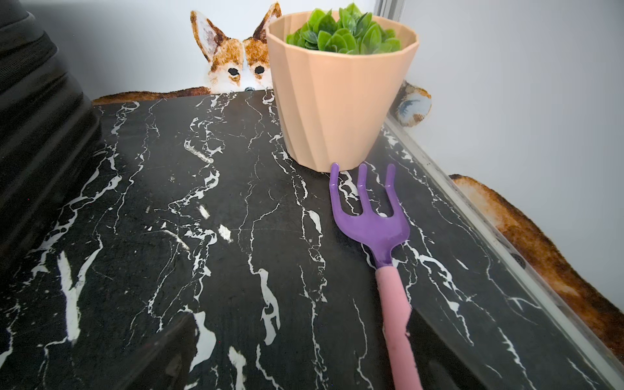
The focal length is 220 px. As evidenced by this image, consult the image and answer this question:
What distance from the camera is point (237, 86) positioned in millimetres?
415

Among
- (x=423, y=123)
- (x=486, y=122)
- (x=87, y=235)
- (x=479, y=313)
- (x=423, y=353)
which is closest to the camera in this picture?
(x=423, y=353)

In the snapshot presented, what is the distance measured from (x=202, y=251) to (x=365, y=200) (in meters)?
0.16

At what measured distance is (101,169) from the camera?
252 mm

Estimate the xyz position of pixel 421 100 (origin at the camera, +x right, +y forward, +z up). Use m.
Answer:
(0.191, 0.355, 0.147)

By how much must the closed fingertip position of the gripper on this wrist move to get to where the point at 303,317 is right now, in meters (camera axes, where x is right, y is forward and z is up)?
(-0.001, 0.066, -0.032)

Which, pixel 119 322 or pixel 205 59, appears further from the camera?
pixel 205 59

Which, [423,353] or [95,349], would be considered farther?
[95,349]

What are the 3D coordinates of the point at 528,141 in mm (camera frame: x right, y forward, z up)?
(241, 234, 55)

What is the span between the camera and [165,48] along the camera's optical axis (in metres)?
0.36

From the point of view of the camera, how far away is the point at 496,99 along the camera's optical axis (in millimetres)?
255

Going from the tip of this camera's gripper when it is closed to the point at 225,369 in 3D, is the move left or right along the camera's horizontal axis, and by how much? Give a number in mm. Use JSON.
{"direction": "left", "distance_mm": 51}

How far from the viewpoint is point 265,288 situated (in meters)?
0.17

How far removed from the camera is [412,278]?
0.18 m

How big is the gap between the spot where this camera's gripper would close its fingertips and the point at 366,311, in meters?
0.09

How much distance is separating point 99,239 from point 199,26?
328mm

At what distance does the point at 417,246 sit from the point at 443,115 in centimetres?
22.2

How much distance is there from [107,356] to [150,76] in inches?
15.68

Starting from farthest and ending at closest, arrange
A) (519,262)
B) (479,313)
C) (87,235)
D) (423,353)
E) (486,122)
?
(486,122) → (519,262) → (87,235) → (479,313) → (423,353)

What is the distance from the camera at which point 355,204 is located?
0.23m

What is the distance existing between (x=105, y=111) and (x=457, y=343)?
471 millimetres

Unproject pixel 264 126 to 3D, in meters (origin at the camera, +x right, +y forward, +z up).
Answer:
(-0.057, 0.316, 0.095)

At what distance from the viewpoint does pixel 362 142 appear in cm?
22.1

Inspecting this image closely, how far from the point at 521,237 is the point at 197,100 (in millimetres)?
477

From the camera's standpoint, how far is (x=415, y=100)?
0.36 meters

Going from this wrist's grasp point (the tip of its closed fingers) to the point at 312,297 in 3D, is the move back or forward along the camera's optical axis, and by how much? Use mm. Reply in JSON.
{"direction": "forward", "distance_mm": 75}

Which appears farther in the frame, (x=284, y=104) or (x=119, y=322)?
(x=284, y=104)
